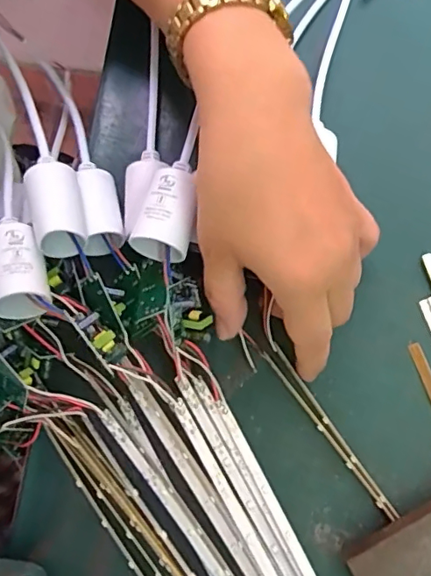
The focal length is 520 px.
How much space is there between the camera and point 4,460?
414 millimetres

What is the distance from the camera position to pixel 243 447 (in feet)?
0.92

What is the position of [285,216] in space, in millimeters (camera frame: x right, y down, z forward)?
(31, -32, 226)

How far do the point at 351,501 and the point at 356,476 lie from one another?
0.53 inches

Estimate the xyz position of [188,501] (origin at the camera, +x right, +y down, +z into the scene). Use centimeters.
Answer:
(-1.3, 11.2, 27.5)

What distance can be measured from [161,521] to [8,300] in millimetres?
137

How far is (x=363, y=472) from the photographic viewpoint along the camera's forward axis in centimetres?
28.5

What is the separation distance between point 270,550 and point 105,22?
0.85m

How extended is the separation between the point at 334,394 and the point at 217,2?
0.21 metres

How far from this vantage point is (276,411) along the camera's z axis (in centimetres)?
29.6

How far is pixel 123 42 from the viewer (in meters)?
0.33

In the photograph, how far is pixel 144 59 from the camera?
0.34 metres

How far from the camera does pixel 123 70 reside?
0.34 meters

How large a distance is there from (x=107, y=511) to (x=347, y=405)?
0.472 ft

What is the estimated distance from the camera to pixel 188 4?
0.765 feet

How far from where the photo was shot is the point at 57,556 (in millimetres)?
286

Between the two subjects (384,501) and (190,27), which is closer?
(190,27)

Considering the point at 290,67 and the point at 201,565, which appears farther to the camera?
the point at 201,565

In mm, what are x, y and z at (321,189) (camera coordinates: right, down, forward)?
(48, -45, 232)

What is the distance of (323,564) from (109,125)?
0.934ft
